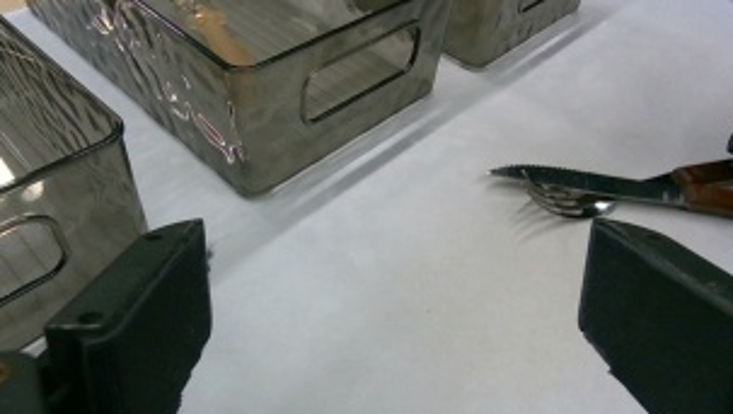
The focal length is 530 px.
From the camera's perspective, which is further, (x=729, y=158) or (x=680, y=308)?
(x=729, y=158)

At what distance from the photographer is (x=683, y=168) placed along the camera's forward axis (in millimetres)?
295

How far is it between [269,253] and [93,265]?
2.92 inches

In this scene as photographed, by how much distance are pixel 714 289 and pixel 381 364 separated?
0.152 metres

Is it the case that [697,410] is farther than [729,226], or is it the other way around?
[729,226]

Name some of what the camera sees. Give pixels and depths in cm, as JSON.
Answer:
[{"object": "knife", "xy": [618, 182], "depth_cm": 28.5}]

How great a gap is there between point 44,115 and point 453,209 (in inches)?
8.06

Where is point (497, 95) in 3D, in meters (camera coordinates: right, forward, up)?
(0.085, 0.344, 0.072)

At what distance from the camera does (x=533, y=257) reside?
254 millimetres

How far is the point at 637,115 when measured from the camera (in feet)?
1.127

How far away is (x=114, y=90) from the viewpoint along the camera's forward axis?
311 mm

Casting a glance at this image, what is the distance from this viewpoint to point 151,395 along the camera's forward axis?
0.072m

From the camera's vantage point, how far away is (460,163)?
29.6cm

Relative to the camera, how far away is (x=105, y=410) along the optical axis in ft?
0.208

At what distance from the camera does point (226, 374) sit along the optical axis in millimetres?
200

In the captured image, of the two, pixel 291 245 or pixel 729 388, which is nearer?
pixel 729 388

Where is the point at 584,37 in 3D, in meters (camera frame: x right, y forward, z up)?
(0.167, 0.407, 0.130)
